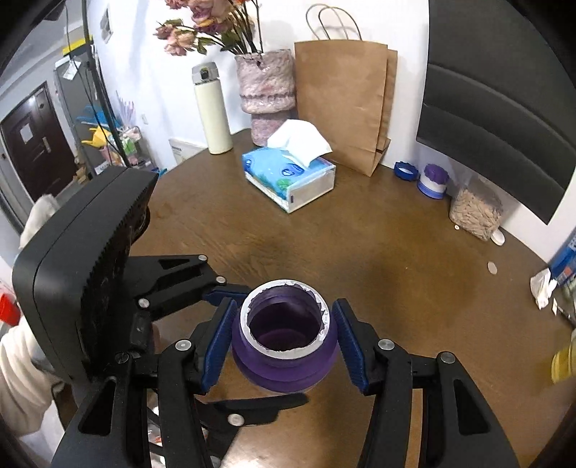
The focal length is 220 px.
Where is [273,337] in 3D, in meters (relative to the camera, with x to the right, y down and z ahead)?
(-0.006, 0.057, 0.129)

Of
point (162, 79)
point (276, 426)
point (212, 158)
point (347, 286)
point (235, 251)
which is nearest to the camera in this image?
point (276, 426)

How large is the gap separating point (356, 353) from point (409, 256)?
0.249 m

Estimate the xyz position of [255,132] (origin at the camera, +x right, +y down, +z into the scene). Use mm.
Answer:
(-69, -268, 477)

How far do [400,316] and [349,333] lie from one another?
17.8cm

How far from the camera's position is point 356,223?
320 millimetres

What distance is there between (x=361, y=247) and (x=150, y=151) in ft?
5.793

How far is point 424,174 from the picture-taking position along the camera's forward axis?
349 millimetres

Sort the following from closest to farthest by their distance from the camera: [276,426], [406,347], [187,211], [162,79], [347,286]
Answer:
[276,426]
[406,347]
[347,286]
[187,211]
[162,79]

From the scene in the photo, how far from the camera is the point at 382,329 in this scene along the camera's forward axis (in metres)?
0.217

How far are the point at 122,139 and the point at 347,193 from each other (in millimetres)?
1661

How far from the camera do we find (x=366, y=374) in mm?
66

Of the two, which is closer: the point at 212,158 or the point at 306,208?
the point at 306,208

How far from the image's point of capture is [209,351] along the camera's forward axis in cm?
7.6

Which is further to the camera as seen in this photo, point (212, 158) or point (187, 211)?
point (212, 158)

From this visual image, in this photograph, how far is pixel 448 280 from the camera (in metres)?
0.243

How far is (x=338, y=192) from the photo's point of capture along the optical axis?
369 millimetres

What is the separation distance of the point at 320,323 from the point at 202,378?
0.200 ft

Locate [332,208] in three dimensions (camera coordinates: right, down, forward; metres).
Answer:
(0.077, -0.058, 0.344)

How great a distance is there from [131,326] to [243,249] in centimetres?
21.7

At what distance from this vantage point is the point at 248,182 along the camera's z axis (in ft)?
1.324

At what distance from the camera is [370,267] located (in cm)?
27.1

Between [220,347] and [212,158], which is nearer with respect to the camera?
[220,347]
